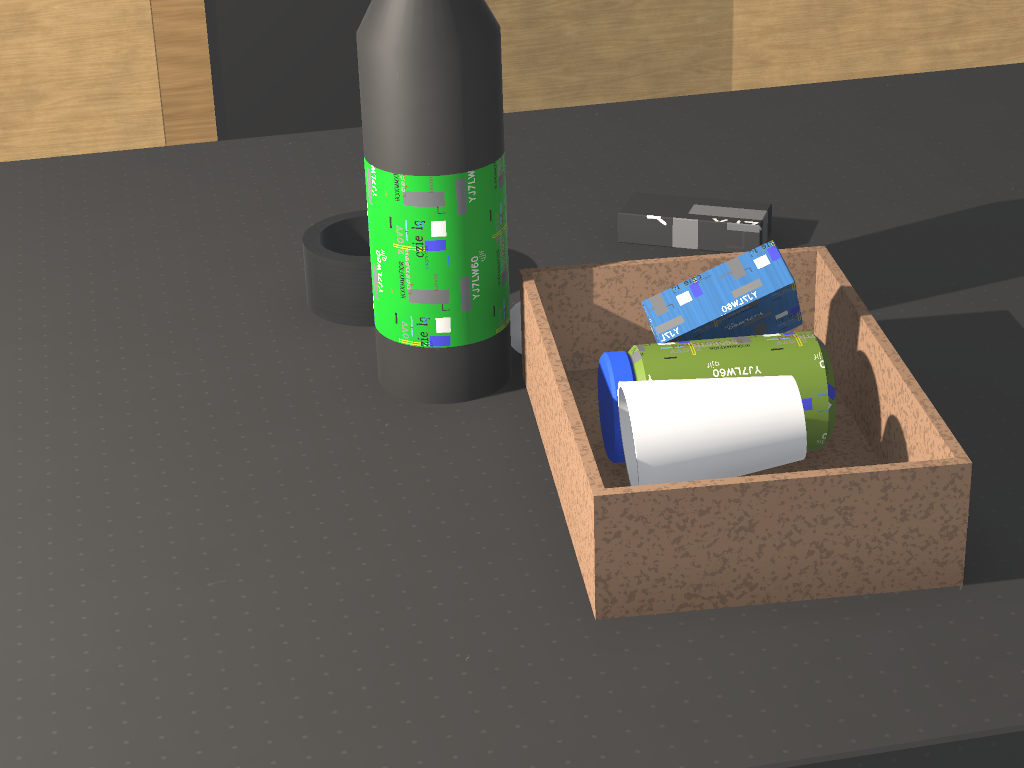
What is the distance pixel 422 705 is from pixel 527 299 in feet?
1.132

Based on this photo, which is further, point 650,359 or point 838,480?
point 650,359

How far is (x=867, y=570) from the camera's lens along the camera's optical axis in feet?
3.651

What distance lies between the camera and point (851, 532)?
43.35 inches

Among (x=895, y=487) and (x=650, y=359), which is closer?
(x=895, y=487)

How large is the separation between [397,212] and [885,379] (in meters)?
0.313

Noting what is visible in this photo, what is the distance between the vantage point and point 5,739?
1.025m

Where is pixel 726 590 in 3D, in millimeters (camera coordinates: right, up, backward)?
(114, -109, -1107)

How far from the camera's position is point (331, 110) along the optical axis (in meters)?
2.879

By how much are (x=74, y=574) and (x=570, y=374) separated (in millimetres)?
363

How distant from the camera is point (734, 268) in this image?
1.244m

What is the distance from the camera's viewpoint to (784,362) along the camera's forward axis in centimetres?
121.9

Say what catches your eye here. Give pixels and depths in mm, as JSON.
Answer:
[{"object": "cup", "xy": [709, 427], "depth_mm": 1148}]

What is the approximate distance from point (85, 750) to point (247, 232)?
2.177 ft

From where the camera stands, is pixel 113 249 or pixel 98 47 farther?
pixel 98 47

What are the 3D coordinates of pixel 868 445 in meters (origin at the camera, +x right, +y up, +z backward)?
(0.215, -0.037, -1.264)

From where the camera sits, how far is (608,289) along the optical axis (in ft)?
4.416

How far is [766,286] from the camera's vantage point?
1.236 m
